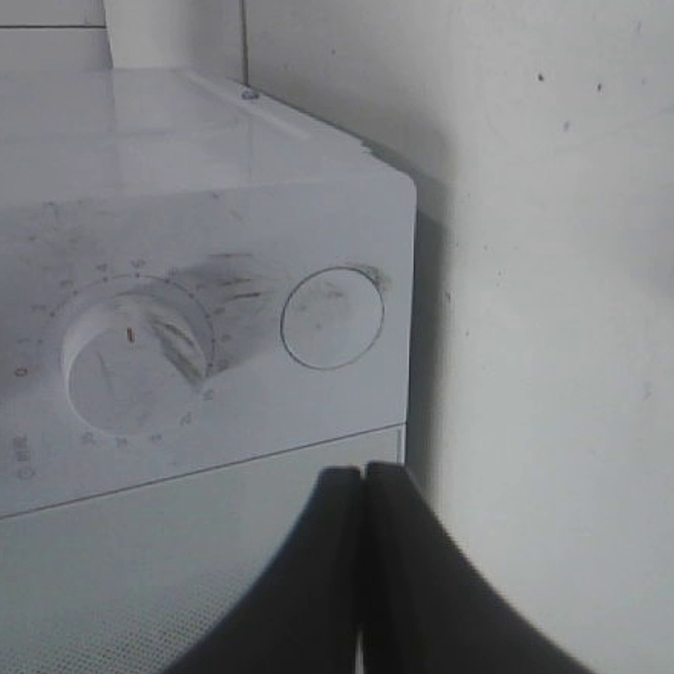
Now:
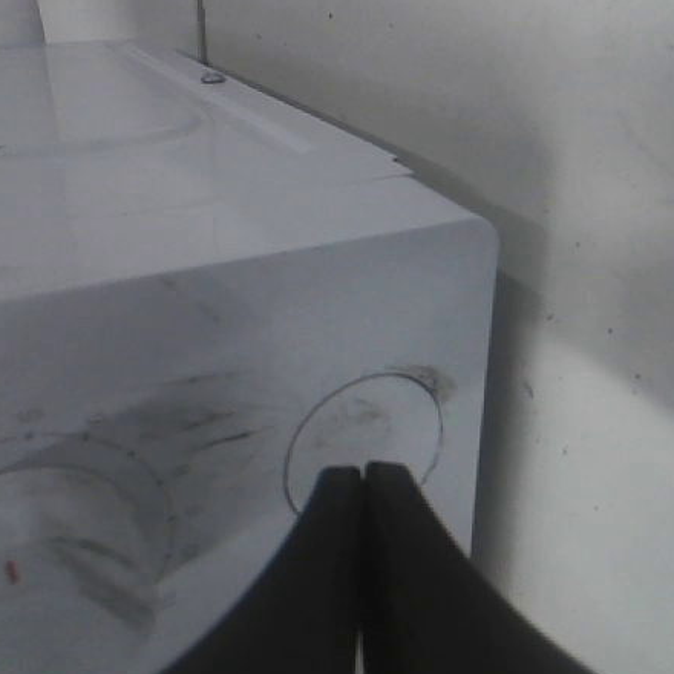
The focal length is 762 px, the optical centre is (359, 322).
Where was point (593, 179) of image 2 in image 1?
[475, 153]
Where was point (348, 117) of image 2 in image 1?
[344, 122]
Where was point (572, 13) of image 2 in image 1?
[463, 53]
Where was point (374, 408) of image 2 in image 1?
[337, 289]
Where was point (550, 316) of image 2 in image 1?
[456, 244]
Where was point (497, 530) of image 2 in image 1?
[430, 403]
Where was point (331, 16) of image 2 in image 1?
[334, 52]
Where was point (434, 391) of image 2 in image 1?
[377, 283]
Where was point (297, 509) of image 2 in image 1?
[288, 349]
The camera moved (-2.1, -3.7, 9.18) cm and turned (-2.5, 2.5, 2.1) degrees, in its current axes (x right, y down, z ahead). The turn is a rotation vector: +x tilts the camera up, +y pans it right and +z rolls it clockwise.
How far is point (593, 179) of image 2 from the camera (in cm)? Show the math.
Same point in image 1: (475, 153)
Lens distortion: small
With the camera's turn undone = (475, 153) rotated by (2.5, -2.5, -2.1) degrees = (435, 115)
Shift in x = 435 - 593 = -158 px
Pixels from centre = 435 - 359 = 76 px
Depth = (focal length · move right - pixels from centre · move ahead) / shift = (762 · (-2.1) - 76 · 9.18) / (-158) = (-1600.2 - 697.68) / (-158) = -2297.88 / (-158) = 14.5 cm
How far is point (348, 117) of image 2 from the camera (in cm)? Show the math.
Same point in image 1: (344, 122)
Lens distortion: small
With the camera's turn undone = (344, 122) rotated by (2.5, -2.5, -2.1) degrees = (302, 87)
Shift in x = 302 - 348 = -46 px
Pixels from centre = 302 - 359 = -57 px
Depth = (focal length · move right - pixels from centre · move ahead) / shift = (762 · (-2.1) - (-57) · 9.18) / (-46) = (-1600.2 - (-523.26)) / (-46) = -1076.94 / (-46) = 23.4 cm
